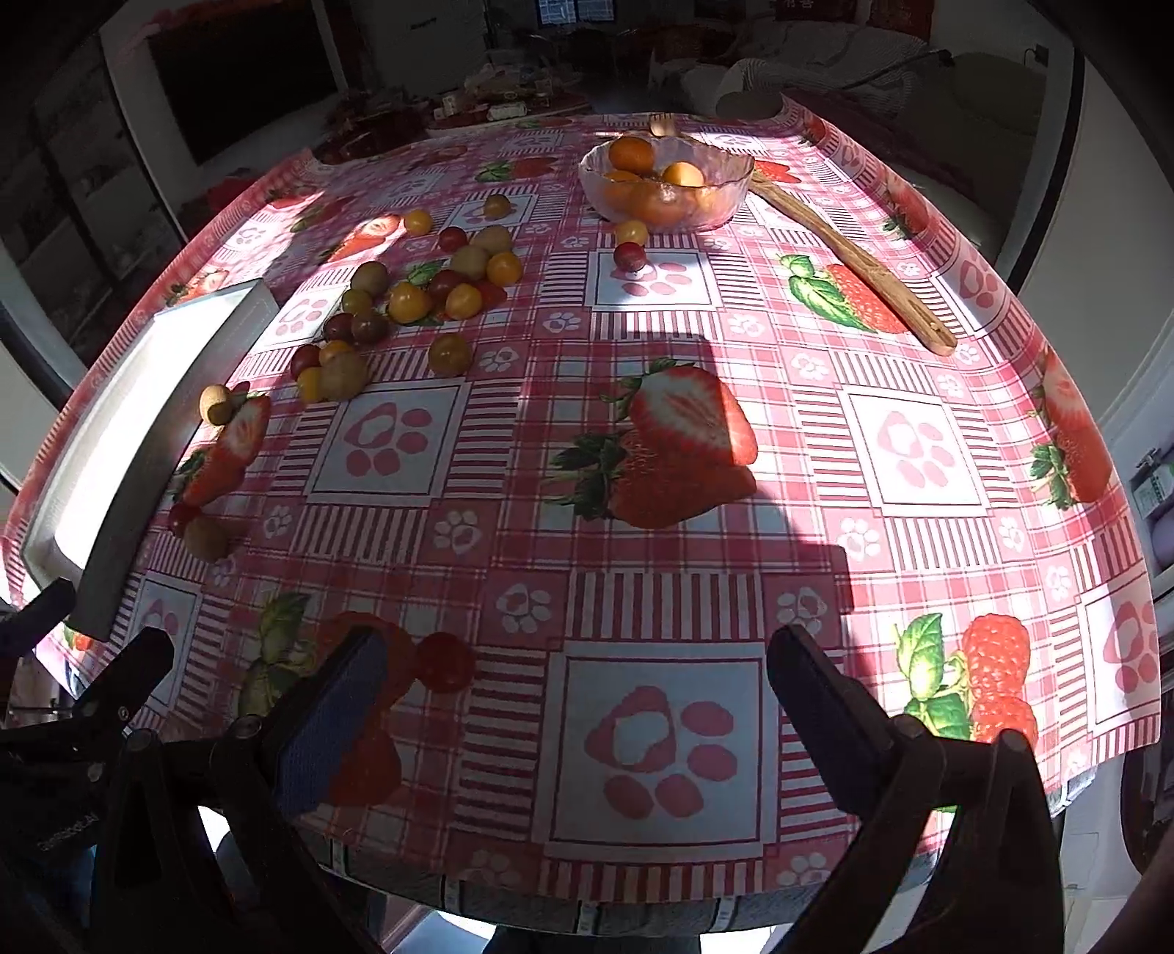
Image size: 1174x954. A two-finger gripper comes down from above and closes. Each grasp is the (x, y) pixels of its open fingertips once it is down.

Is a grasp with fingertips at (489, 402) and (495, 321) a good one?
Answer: No

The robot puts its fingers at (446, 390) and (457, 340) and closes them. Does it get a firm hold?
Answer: Yes

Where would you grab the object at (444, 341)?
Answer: [[442, 409], [459, 326]]

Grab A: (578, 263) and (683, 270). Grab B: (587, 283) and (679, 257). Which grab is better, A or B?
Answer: A

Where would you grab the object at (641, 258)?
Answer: [[588, 250], [677, 281]]

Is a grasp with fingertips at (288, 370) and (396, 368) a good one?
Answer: Yes

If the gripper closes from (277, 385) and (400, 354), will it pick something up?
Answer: Yes

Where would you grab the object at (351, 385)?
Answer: [[282, 378], [391, 379]]

